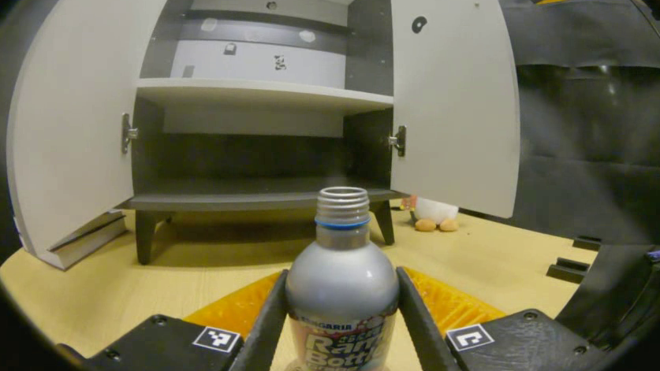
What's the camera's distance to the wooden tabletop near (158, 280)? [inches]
11.4
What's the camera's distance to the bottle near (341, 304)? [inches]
4.0
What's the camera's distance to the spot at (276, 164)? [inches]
23.8
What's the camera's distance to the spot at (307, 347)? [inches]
4.4
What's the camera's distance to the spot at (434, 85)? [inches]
13.4
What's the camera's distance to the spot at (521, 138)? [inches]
30.5
